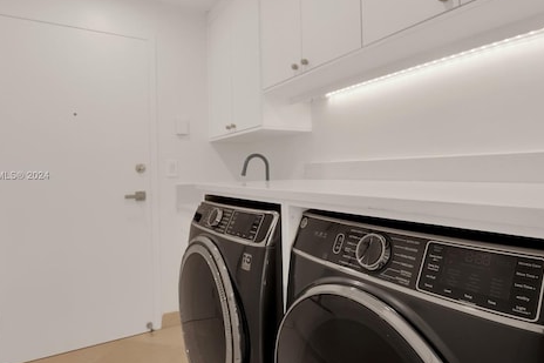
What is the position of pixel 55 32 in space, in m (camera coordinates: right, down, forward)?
(-1.36, -0.93, 2.15)

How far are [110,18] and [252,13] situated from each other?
3.36ft

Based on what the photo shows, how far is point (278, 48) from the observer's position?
178cm

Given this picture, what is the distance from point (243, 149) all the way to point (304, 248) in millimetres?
1929

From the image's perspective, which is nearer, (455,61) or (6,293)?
(455,61)

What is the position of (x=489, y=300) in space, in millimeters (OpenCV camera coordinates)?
(326, 177, 515)

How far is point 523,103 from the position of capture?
1.17 metres

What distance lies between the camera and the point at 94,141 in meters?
2.26

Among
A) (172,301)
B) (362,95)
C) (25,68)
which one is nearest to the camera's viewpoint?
(362,95)

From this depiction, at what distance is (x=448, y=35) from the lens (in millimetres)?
1193

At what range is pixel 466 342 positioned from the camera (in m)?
0.52

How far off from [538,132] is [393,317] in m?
0.94

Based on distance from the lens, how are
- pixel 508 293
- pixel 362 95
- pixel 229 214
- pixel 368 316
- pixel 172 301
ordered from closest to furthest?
pixel 508 293
pixel 368 316
pixel 229 214
pixel 362 95
pixel 172 301

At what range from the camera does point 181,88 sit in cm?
256

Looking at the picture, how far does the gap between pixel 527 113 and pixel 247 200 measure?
1016 mm

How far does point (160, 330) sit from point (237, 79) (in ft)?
5.98

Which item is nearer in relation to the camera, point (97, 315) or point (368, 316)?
point (368, 316)

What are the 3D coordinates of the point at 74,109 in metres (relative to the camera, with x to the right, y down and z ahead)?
(-1.26, -0.46, 2.20)

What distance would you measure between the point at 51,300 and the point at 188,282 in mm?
1322

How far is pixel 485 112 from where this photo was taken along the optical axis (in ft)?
4.16

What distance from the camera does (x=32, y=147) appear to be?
2089 mm

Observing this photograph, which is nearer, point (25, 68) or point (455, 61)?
point (455, 61)

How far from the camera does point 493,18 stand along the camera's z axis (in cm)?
106
